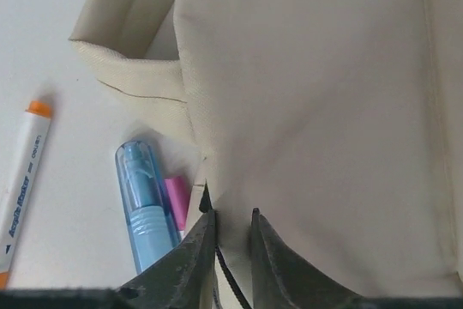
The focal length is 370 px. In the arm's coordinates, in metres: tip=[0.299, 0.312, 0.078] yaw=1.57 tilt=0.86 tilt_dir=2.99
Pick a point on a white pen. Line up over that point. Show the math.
White pen: at (38, 114)
Where the gripper would land: (231, 219)
Error right in the image ≈ -0.093 m
Error up in the image ≈ 0.049 m
Image right, in the arm's axes = (cos(yaw), sin(yaw)) = (cos(1.57), sin(1.57)) = (0.001, 1.000)
Image up, in the arm's axes = (-sin(yaw), cos(yaw)) = (-1.000, 0.001)
Move = error right × image right + error up × image up = -0.093 × (0.001, 1.000) + 0.049 × (-1.000, 0.001) = (-0.049, -0.093) m
Target = tip + move = (0.299, 0.312) + (-0.049, -0.093) = (0.250, 0.219) m
Length of the move = √((-0.049)² + (-0.093)²) = 0.105 m
Already lined up (within 0.02 m)? 0.105 ≥ 0.02, so no
